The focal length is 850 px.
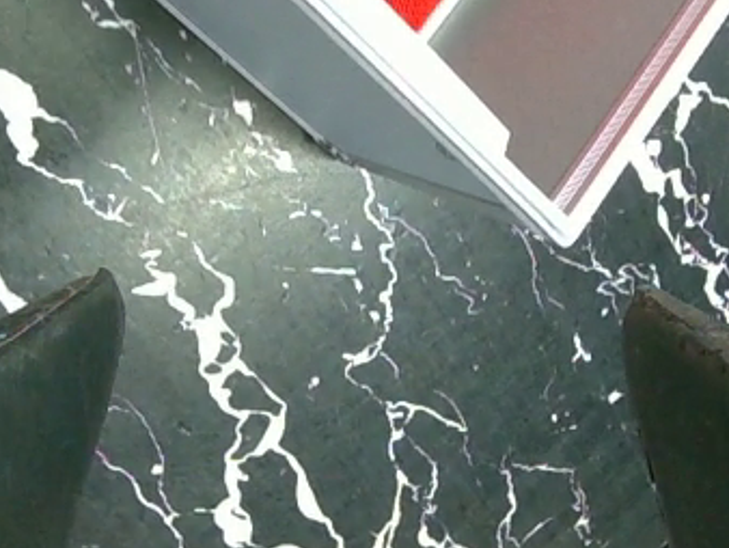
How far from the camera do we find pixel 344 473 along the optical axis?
0.329 m

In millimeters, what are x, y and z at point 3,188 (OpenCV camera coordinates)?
(-105, -25, 245)

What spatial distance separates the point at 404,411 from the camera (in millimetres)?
334

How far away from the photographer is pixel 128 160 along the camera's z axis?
259 millimetres

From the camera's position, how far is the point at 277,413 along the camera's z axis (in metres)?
0.308

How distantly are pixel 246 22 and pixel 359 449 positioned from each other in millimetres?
182

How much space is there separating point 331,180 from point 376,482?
12.2cm

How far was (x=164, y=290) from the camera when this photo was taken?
27.6 cm

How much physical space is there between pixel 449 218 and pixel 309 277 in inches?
2.34

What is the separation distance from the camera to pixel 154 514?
29.7 cm

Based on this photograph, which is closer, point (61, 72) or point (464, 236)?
point (61, 72)

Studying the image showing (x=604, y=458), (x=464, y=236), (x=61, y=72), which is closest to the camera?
(x=61, y=72)

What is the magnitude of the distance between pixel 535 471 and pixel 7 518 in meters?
0.296

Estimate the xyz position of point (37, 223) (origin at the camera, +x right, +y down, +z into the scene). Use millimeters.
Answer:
(-97, -15, 252)

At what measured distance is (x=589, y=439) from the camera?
0.386 m

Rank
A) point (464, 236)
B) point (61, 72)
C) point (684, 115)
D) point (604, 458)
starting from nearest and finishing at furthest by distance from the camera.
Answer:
point (61, 72)
point (464, 236)
point (684, 115)
point (604, 458)

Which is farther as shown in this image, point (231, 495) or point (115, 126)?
point (231, 495)

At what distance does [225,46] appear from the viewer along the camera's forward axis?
0.812 ft

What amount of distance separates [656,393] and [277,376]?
0.188 meters

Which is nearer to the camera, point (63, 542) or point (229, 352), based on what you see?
point (63, 542)

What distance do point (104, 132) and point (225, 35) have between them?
0.050 metres

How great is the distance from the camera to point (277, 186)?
11.18 inches

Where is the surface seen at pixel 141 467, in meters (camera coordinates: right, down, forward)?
(-0.074, 0.064, 0.290)
